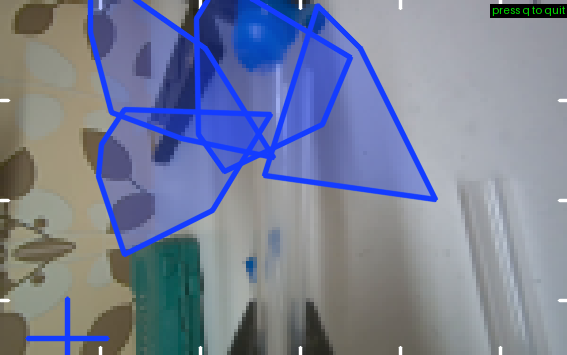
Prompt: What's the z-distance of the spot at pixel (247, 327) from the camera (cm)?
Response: 7.0 cm.

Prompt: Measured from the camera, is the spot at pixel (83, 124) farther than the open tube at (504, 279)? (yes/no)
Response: Yes.

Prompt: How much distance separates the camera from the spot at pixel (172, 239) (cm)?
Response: 31.3 cm.

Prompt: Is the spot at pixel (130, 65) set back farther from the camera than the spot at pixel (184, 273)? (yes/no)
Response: Yes.

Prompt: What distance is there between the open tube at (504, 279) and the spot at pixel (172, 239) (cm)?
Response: 32.3 cm.

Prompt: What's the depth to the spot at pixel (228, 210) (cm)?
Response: 27.1 cm.

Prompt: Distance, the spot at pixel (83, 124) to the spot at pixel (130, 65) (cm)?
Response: 16.5 cm.

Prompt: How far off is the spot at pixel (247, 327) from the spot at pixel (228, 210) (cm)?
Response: 20.8 cm.

